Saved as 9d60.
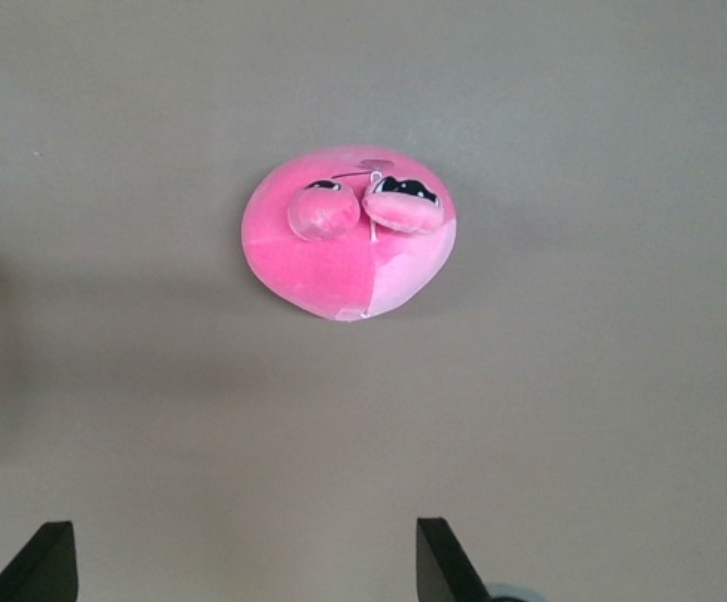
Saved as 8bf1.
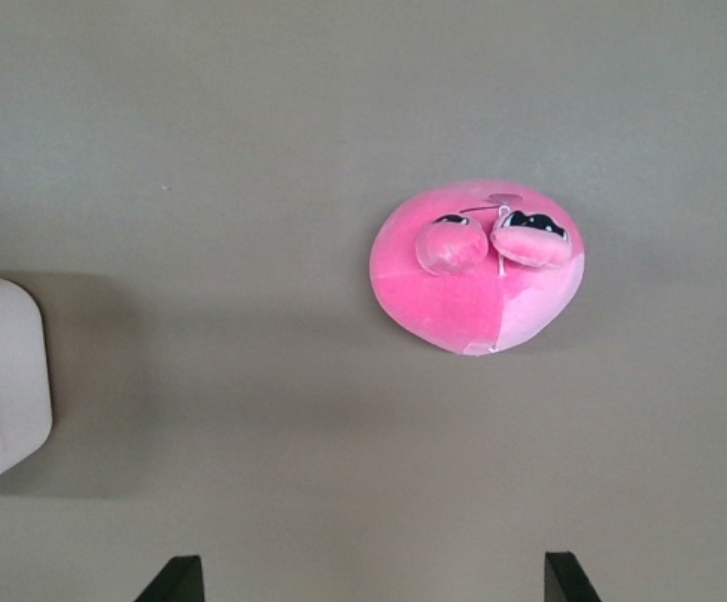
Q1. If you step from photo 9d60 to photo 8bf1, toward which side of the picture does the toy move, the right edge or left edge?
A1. right edge

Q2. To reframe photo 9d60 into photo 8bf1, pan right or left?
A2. left

